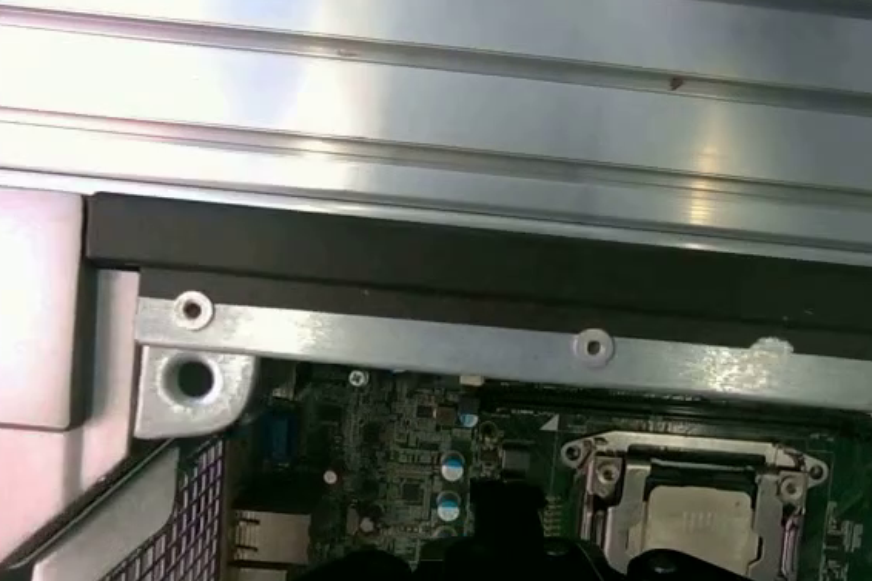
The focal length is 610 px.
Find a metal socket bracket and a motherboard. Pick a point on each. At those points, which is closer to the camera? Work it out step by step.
Metal socket bracket: pixel (194, 395), depth ≈ 8.0 cm
Motherboard: pixel (845, 500), depth ≈ 23.5 cm
Compare the depths: 8.0 < 23.5
Answer: metal socket bracket
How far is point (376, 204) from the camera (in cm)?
24.9
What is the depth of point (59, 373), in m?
0.07
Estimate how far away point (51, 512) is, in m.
0.08
